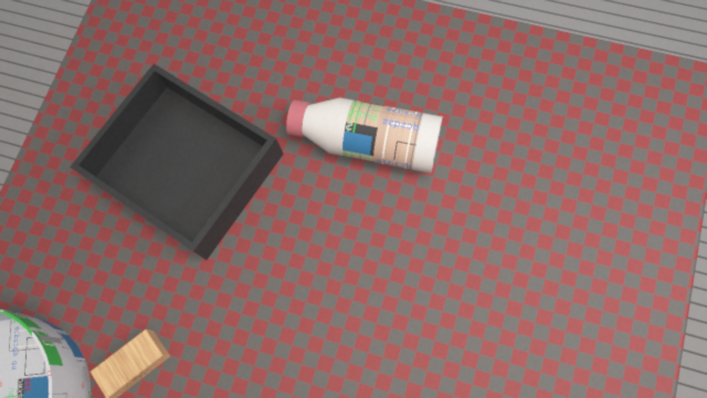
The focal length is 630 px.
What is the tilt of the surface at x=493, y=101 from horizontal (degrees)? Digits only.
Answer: 0
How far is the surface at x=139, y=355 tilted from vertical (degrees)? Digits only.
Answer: 90
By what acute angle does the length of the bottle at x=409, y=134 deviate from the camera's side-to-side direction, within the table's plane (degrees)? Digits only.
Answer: 13
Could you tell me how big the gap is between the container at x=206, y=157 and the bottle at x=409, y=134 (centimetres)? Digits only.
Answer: 1.1
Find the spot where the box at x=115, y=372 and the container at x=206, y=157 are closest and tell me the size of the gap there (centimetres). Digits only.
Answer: 7.0
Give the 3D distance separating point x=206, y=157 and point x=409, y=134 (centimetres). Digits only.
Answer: 18.0
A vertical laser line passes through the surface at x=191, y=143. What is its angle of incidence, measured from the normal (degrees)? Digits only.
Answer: 0
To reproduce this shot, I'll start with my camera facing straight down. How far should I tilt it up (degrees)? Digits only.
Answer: 17
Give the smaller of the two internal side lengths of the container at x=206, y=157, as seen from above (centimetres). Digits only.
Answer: 10.2
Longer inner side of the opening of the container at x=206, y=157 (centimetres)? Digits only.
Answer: 12.1
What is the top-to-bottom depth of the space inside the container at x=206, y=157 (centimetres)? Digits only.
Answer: 3.1
